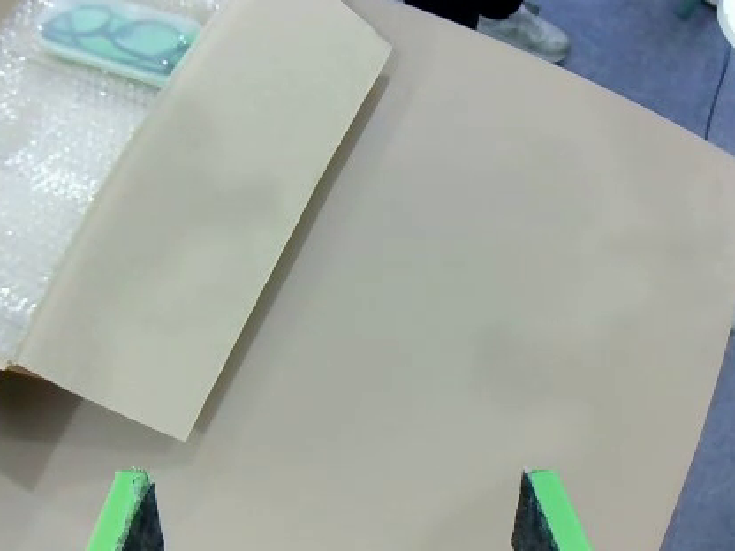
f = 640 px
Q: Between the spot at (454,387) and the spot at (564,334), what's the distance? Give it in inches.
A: 3.6
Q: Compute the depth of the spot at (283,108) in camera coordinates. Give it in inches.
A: 17.3
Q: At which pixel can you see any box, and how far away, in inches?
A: (216,188), 16.3 in
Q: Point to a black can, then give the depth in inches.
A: not found
